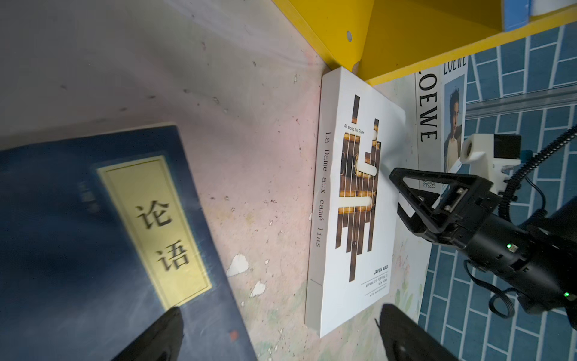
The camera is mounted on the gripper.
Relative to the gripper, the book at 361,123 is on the right.
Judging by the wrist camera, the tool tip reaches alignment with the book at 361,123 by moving up.
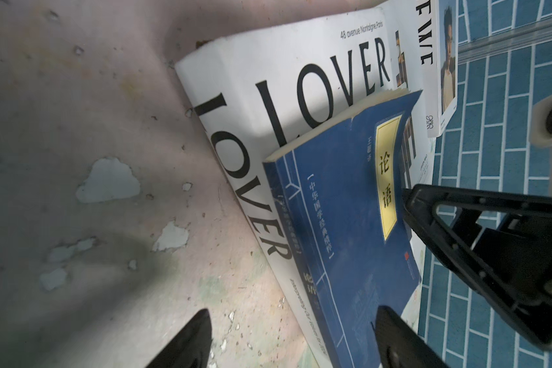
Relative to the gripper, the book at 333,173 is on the right.
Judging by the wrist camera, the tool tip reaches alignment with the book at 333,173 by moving up.
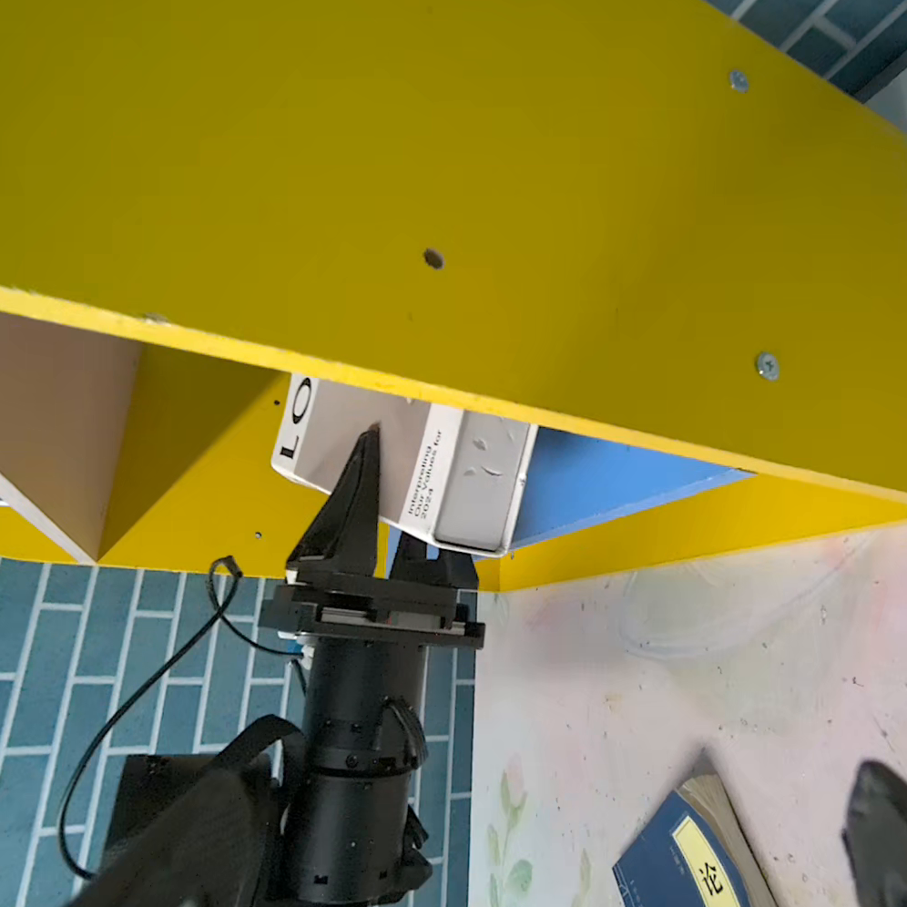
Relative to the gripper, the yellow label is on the right.
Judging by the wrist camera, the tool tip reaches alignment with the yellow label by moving down.
